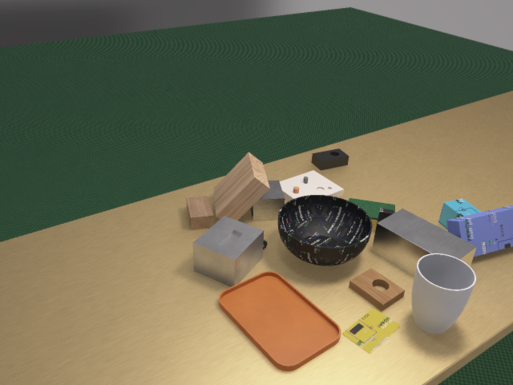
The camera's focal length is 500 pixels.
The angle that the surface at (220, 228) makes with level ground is 0 deg.
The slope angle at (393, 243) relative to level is 90 deg.
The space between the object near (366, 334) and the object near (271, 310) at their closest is 0.5 cm.
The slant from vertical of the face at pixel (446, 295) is 1 deg.
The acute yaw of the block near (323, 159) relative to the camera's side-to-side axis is 25 deg.
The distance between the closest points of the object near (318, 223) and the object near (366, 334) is 9.3 cm.
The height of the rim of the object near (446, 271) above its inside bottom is 9.9 cm.
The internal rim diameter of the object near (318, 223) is 16.9 cm.
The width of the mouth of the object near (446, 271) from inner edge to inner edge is 8.2 cm.
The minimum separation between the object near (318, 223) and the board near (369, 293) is 3.0 cm.
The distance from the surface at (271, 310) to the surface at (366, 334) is 15.6 cm.
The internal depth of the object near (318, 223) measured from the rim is 7.0 cm.
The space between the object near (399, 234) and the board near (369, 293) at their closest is 5.9 cm.
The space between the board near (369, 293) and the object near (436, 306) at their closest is 3.0 cm.
